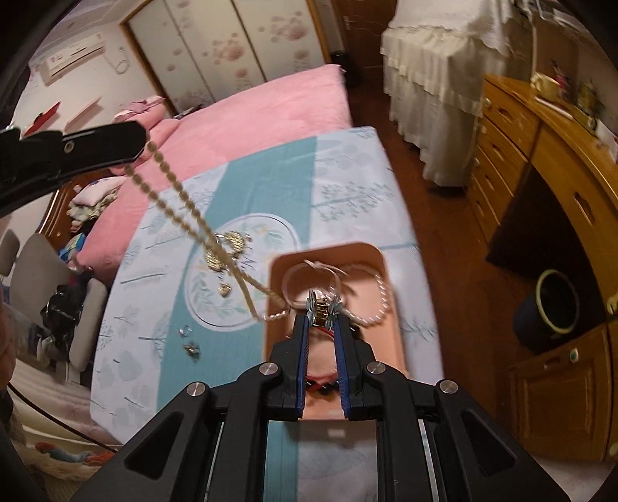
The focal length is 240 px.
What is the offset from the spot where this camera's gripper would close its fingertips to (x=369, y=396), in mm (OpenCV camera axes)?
(16, 7, -60)

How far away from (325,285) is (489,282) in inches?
37.35

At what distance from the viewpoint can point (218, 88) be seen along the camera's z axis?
208.7 cm

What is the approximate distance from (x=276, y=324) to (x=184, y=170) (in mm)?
1048

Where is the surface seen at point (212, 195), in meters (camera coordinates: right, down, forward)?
(-0.242, -0.162, 0.486)

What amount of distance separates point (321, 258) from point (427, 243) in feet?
3.022

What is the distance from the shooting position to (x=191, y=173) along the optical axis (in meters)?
0.880

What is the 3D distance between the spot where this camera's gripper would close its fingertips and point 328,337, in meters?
0.138

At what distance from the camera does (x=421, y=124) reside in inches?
45.16

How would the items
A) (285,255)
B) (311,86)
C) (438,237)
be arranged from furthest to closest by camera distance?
1. (311,86)
2. (438,237)
3. (285,255)

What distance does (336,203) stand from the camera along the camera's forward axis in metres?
0.368

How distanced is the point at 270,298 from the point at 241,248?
0.145 m

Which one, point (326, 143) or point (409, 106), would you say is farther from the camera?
point (409, 106)

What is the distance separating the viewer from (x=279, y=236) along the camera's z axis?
36.2 cm

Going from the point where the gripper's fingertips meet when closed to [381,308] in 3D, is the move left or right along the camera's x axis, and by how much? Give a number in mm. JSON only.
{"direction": "right", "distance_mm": 70}

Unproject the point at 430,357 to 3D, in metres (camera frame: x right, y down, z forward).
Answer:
(0.120, 0.098, 0.221)

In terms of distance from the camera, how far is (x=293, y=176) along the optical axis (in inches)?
17.11

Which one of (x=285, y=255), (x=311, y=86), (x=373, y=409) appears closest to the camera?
(x=373, y=409)

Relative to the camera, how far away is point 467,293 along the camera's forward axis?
0.870 m

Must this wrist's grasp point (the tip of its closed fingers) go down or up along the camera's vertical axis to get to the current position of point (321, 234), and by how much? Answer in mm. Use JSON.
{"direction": "up", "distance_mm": 83}

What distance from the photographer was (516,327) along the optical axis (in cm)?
70.3

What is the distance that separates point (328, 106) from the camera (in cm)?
88.1

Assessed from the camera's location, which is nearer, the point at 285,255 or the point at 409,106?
the point at 285,255

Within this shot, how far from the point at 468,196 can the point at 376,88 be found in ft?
6.969

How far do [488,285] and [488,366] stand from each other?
359 millimetres

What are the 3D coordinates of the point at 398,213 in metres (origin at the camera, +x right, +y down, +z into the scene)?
(0.118, -0.077, 0.329)

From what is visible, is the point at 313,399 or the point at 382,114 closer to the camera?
the point at 313,399
